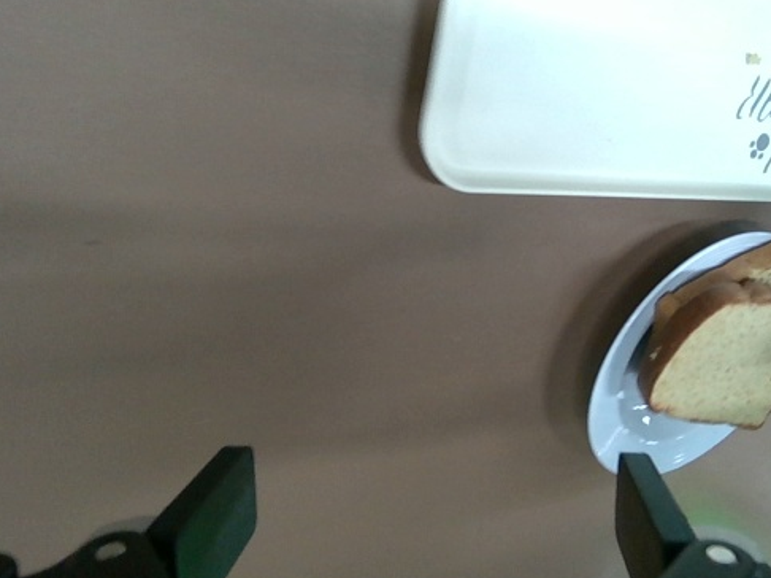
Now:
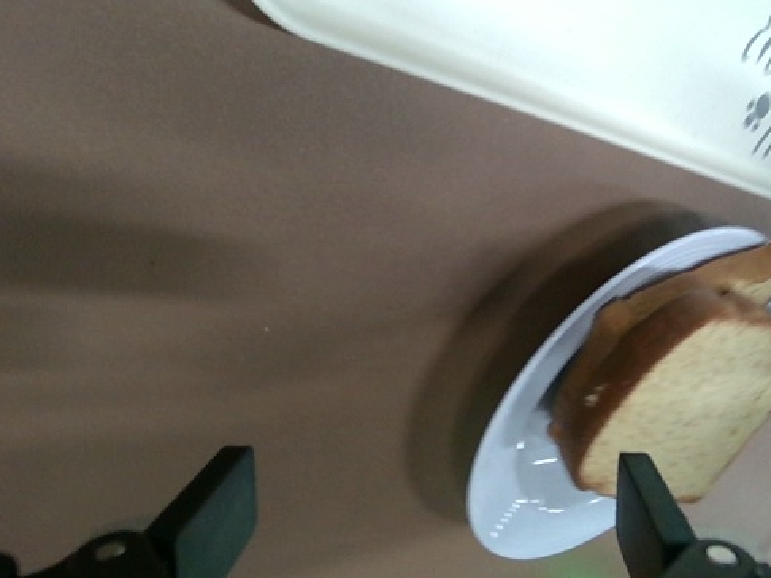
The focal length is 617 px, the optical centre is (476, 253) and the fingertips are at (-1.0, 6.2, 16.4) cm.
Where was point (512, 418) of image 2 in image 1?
[610, 376]
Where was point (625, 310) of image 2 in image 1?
[673, 300]
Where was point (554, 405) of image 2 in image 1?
[638, 366]
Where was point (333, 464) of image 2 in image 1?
[501, 417]
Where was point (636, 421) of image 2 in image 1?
[685, 369]
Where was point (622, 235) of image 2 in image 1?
[672, 247]
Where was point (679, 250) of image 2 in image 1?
[709, 254]
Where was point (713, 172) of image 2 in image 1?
[730, 196]
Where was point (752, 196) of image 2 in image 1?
[769, 202]
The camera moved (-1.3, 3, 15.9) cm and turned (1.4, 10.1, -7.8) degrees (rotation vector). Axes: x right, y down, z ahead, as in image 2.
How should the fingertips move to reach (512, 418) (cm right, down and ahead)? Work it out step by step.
In image 1: (610, 376)
Lens distortion: small
Corrected for the turn = (610, 376) rotated by (-1.4, -10.1, 7.8) degrees = (481, 399)
Shift in x = 481 - 512 = -31 px
Pixels from centre = 481 - 476 = 5 px
Depth = (focal length * move right - pixels from centre * move ahead) / shift = (617 * (-1.3) - 5 * 15.9) / (-31) = (-802.1 - 79.5) / (-31) = -881.6 / (-31) = 28.4 cm
Right of the camera = (x - centre x) * depth / focal length = (512 - 476) * 28.4 / 617 = 1.7 cm
Down from the camera = (y - centre y) * depth / focal length = (418 - 253) * 28.4 / 617 = 7.6 cm
Offset = (right, down, depth) - fingertips = (1.7, 7.6, 28.4) - (-1.0, 6.2, 16.4) = (2.7, 1.4, 12.0) cm
Would closing now pinch that exact spot? no
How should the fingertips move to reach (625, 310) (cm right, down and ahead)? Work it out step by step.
In image 1: (673, 300)
Lens distortion: small
Corrected for the turn = (673, 300) rotated by (-1.4, -10.1, 7.8) degrees = (550, 331)
Shift in x = 550 - 625 = -75 px
Pixels from centre = 550 - 476 = 74 px
Depth = (focal length * move right - pixels from centre * move ahead) / shift = (617 * (-1.3) - 74 * 15.9) / (-75) = (-802.1 - 1176.6) / (-75) = -1978.7 / (-75) = 26.4 cm
Right of the camera = (x - centre x) * depth / focal length = (625 - 476) * 26.4 / 617 = 6.4 cm
Down from the camera = (y - centre y) * depth / focal length = (310 - 253) * 26.4 / 617 = 2.4 cm
Offset = (right, down, depth) - fingertips = (6.4, 2.4, 26.4) - (-1.0, 6.2, 16.4) = (7.4, -3.8, 10.0) cm
Would closing now pinch that exact spot? no
